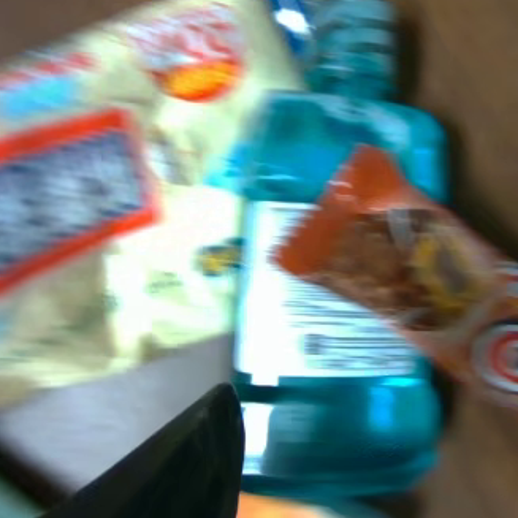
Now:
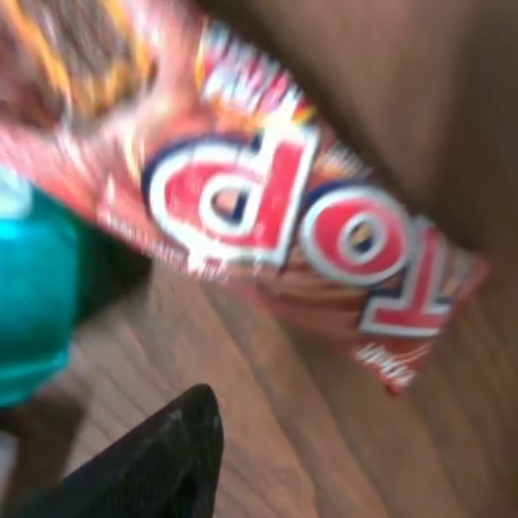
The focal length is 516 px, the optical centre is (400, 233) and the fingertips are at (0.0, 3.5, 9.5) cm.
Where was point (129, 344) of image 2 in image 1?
[451, 461]
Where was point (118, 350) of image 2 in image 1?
[445, 465]
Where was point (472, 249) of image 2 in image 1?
out of view
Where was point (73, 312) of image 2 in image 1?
[434, 433]
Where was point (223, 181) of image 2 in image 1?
out of view
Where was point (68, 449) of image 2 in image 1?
out of view
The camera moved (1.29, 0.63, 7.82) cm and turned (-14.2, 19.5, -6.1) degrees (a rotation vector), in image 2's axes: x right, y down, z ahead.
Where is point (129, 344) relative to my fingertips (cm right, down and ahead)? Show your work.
Same point in image 1: (451, 461)
Lens distortion: small
Corrected for the turn = (451, 461) rotated by (14.2, -19.5, 6.1) degrees = (258, 319)
Parallax in x = 258 - 129 = 129 px
Pixels from centre = 258 - 400 = -142 px
Depth = (focal length · move right - pixels from centre · move ahead) / parallax = (516 · 1.29 - (-142) · 7.82) / 129 = (665.64 - (-1110.44)) / 129 = 1776.08 / 129 = 13.8 cm
Right of the camera = (x - centre x) · depth / focal length = (129 - 400) · 13.8 / 516 = -7.2 cm
Down from the camera = (y - centre y) · depth / focal length = (344 - 233) · 13.8 / 516 = 3.0 cm
Offset = (right, down, depth) - fingertips = (-7.2, 3.0, 13.8) - (0.0, 3.5, 9.5) = (-7.2, -0.5, 4.3) cm
Would the fingertips close on that exact spot? no
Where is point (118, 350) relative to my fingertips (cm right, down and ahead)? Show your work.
Same point in image 1: (445, 465)
Lens distortion: small
Corrected for the turn = (445, 465) rotated by (14.2, -19.5, 6.1) degrees = (251, 323)
Parallax in x = 251 - 118 = 133 px
Pixels from centre = 251 - 400 = -149 px
Depth = (focal length · move right - pixels from centre · move ahead) / parallax = (516 · 1.29 - (-149) · 7.82) / 133 = (665.64 - (-1165.18)) / 133 = 1830.82 / 133 = 13.8 cm
Right of the camera = (x - centre x) · depth / focal length = (118 - 400) · 13.8 / 516 = -7.5 cm
Down from the camera = (y - centre y) · depth / focal length = (350 - 233) · 13.8 / 516 = 3.1 cm
Offset = (right, down, depth) - fingertips = (-7.5, 3.1, 13.8) - (0.0, 3.5, 9.5) = (-7.5, -0.4, 4.3) cm
Would the fingertips close on that exact spot? no
